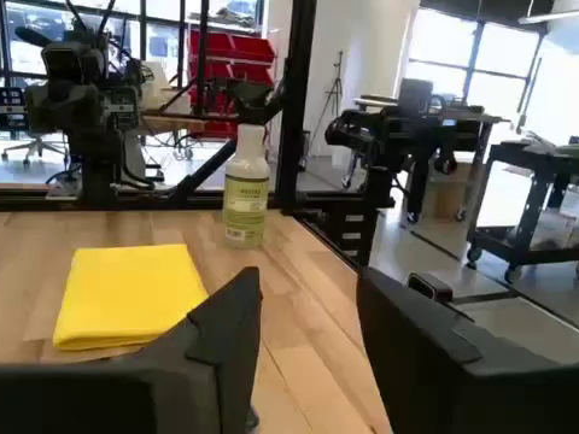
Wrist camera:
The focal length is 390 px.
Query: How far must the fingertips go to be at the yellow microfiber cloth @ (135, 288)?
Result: The fingertips are 0.387m from the yellow microfiber cloth @ (135, 288).
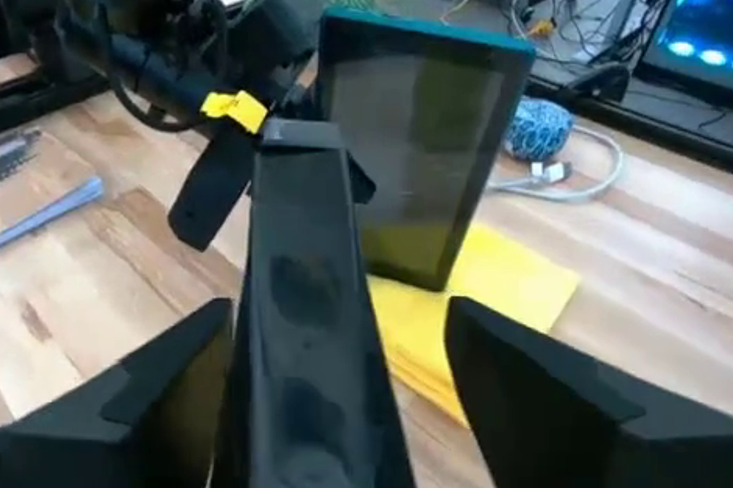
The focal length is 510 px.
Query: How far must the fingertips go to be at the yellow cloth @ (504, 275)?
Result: The fingertips are 0.311m from the yellow cloth @ (504, 275).
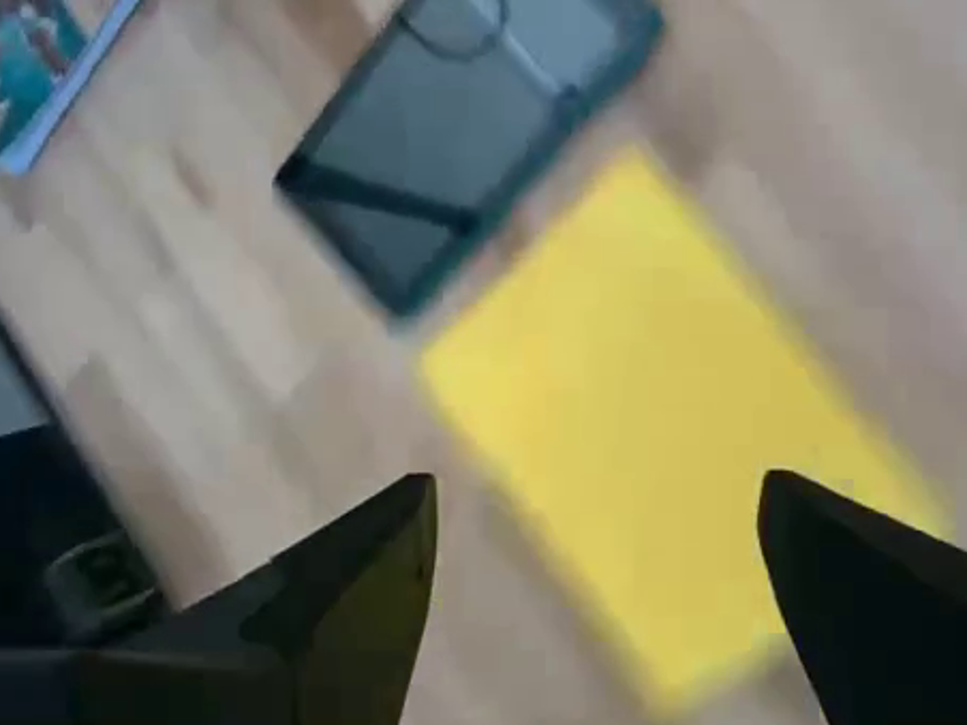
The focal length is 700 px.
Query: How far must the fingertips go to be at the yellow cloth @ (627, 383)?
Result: The fingertips are 0.192m from the yellow cloth @ (627, 383).
